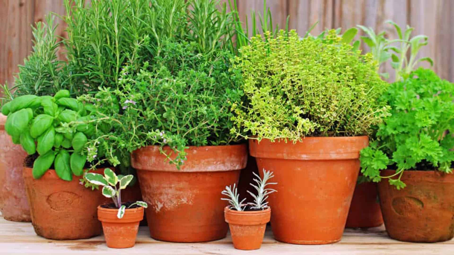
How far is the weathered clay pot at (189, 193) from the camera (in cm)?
207.0
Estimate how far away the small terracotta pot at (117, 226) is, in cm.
202.8
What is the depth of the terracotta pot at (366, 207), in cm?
221.7
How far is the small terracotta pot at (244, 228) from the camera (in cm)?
201.7
